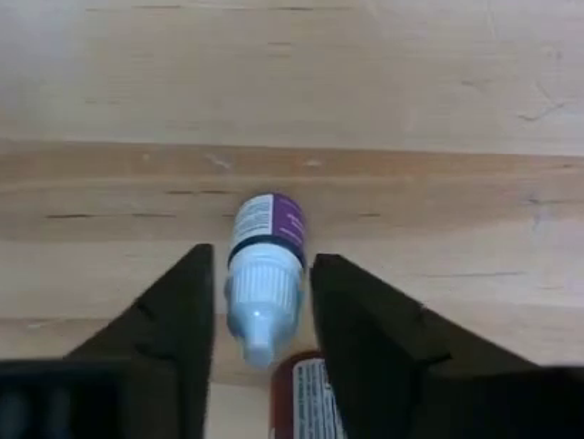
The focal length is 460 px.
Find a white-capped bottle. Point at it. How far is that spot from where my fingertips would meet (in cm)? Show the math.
Where the fingertips would meet: at (269, 267), depth ~ 11.0 cm
White-capped bottle: at (268, 240), depth ~ 10.6 cm
Forward = object depth - fingertip depth = 10.6 - 11.0 = -0.4 cm
Right of the fingertips ~ 0.0 cm
Down from the fingertips ~ -0.7 cm
Total distance = sqrt(forward**2 + right**2 + down**2) = sqrt((-0.4)**2 + 0.0**2 + (-0.7)**2) = 0.8 cm
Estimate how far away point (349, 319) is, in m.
0.08
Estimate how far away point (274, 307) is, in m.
0.09
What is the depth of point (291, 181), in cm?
12.3
